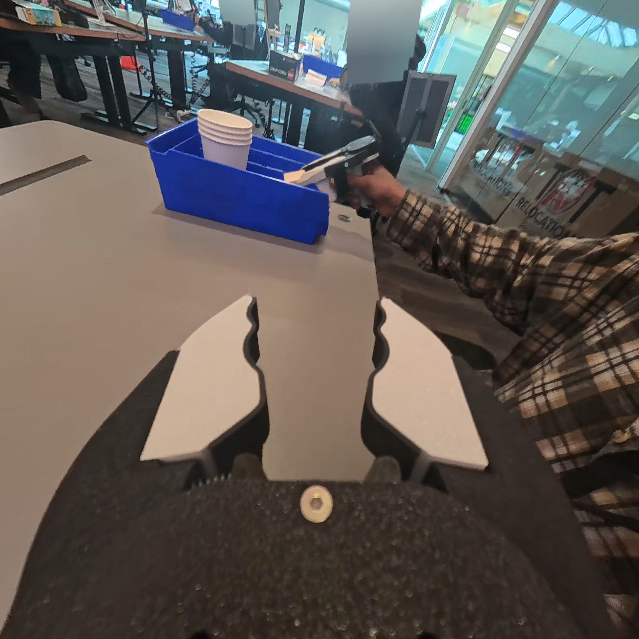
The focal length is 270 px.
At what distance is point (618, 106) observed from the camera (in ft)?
7.16

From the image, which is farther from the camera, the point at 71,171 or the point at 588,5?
the point at 588,5

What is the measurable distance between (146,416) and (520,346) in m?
0.45

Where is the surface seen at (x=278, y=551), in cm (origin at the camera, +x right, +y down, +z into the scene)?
(-0.7, 3.7, 4.3)

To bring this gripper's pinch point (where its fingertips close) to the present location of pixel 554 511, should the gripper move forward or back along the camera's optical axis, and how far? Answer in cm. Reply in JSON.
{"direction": "back", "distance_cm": 9.1}

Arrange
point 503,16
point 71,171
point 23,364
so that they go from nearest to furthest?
point 23,364 < point 71,171 < point 503,16

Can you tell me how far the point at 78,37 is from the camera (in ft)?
5.78

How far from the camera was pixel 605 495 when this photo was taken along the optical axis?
0.681 feet

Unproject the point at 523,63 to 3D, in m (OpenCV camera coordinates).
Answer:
(2.255, -2.836, 2.965)

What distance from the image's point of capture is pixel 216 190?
434mm

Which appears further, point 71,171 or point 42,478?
point 71,171

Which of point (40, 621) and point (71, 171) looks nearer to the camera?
point (40, 621)

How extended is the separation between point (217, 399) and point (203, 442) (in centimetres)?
1.2

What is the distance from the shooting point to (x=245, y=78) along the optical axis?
1.50 m

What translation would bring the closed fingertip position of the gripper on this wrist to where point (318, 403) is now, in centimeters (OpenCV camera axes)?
(0.0, 9.9, 14.0)

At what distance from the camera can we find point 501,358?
160.2 cm

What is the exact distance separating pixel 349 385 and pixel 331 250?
0.29m

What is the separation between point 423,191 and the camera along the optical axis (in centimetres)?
369.3

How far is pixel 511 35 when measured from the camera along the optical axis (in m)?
3.45

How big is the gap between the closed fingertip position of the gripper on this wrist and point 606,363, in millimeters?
295

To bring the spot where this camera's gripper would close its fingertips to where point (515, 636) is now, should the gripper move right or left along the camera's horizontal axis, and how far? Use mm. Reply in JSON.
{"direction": "right", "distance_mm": 27}

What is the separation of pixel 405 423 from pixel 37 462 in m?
0.27

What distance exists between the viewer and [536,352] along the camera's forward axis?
1.155ft

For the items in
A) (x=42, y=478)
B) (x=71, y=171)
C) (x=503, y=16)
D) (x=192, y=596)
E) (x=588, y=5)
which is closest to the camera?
(x=192, y=596)

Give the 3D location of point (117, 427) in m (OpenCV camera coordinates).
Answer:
(-0.049, 0.026, 0.065)

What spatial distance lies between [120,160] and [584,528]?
0.86 m

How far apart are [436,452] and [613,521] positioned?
0.856 ft
